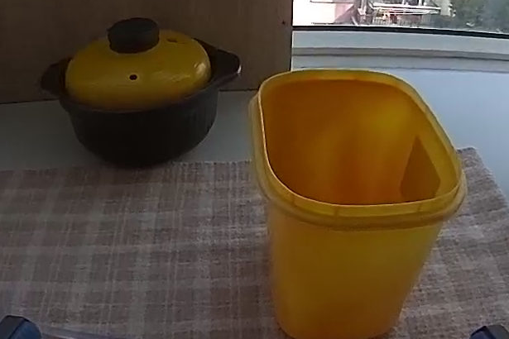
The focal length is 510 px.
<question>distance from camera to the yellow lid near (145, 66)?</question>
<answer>about 45.2 cm</answer>
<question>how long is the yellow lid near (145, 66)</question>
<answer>about 14.0 cm</answer>
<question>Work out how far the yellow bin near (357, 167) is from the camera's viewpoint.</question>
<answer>about 39.3 cm</answer>
